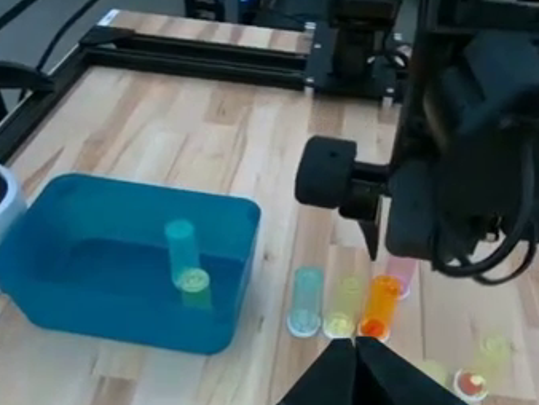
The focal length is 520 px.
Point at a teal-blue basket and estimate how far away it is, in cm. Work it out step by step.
Position in the image: (78, 263)
Endpoints: (108, 337), (134, 184)
Span in the image = sqrt((134 - 108)^2 + (337 - 184)^2) = 155 px
True span: about 13.3 cm
Distance = focal length * true span / span in the image = 520 * 13.3 / 155 = 44.6 cm
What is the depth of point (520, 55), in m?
0.236
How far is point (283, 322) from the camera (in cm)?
43.9
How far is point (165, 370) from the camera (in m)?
0.397
